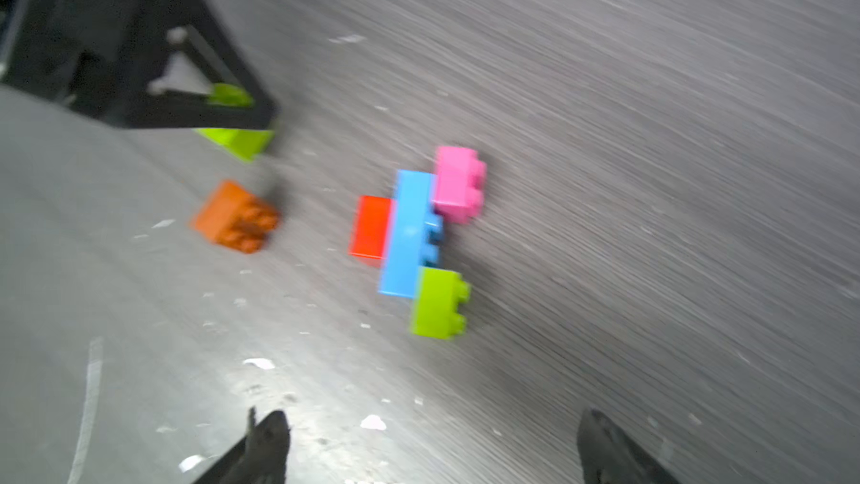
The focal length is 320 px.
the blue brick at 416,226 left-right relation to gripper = left
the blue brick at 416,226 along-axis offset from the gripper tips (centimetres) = 8.7
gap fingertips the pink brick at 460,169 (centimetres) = 11.5
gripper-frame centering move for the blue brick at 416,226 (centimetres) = 1.7 to the left; 2.1 up
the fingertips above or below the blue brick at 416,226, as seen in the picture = below
